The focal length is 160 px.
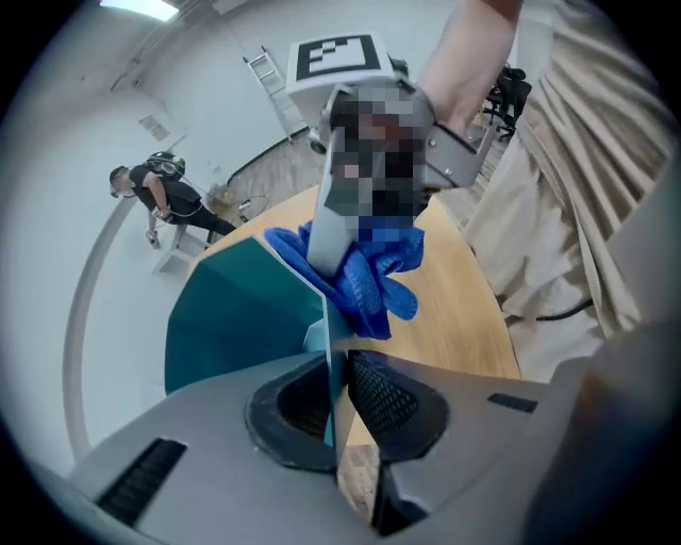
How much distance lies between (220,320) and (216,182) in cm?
399.2

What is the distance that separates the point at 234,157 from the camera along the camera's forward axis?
8.883 ft

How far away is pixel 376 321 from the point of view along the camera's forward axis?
0.131 meters

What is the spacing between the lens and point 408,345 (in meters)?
0.327

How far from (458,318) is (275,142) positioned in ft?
13.948

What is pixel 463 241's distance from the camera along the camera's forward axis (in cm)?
36.8

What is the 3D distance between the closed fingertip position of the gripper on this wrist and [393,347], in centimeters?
27.5

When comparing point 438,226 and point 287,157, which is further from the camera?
point 287,157

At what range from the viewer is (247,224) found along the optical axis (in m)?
0.661

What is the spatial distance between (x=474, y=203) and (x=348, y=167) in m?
1.733

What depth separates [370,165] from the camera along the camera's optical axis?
0.283 feet

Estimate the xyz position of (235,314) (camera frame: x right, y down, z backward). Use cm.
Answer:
(-13.3, 5.2, -17.7)

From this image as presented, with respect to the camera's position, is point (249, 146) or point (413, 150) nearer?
point (413, 150)

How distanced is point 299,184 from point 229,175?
2514 mm

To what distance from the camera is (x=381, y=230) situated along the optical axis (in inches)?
4.32

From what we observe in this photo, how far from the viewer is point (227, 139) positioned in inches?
91.97

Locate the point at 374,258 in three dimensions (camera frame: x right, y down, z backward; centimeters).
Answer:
(2.4, -1.1, -12.1)

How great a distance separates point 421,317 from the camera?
1.112ft

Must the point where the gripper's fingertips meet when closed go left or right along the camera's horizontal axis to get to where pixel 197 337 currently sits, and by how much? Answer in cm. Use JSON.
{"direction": "left", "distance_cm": 18.1}

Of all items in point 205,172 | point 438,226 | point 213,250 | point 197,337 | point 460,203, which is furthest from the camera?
point 205,172

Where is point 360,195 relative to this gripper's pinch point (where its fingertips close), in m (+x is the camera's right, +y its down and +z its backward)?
(0.003, -0.101, 0.016)

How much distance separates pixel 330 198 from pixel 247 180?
3.700 m

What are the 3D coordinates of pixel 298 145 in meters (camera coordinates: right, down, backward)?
(-0.855, -2.498, -2.610)

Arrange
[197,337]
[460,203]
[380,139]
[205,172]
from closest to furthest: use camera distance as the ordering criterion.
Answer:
1. [380,139]
2. [197,337]
3. [460,203]
4. [205,172]

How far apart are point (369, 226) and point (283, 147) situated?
13.040ft

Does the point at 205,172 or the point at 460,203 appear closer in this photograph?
the point at 460,203

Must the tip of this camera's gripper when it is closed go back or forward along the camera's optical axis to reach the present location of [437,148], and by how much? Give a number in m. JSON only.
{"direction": "back", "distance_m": 0.027}
